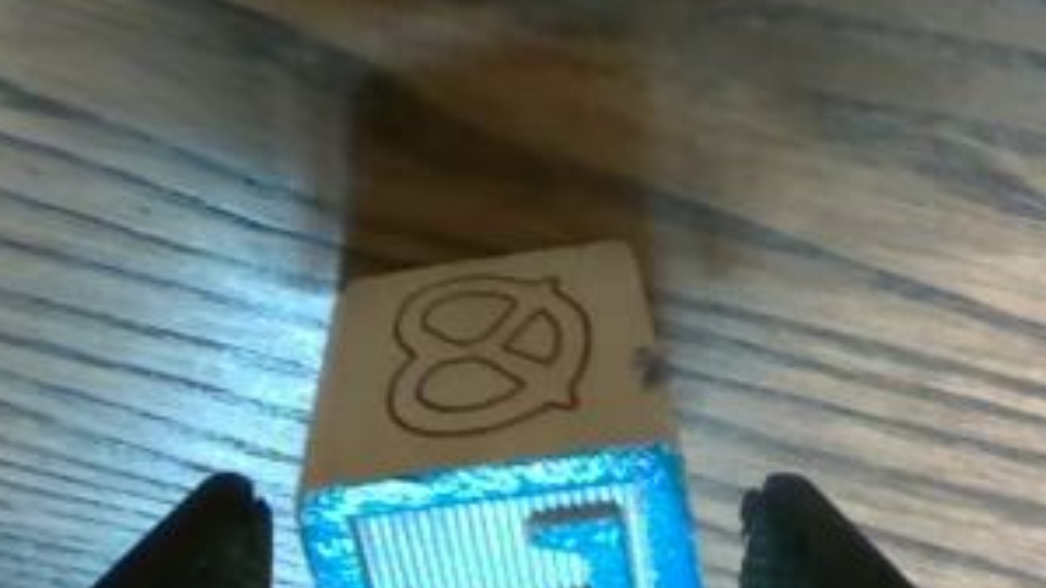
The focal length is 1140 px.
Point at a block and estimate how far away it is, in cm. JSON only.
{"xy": [498, 533], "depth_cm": 8.9}
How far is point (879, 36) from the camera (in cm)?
10.3
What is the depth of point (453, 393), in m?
0.095
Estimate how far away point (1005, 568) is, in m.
0.128
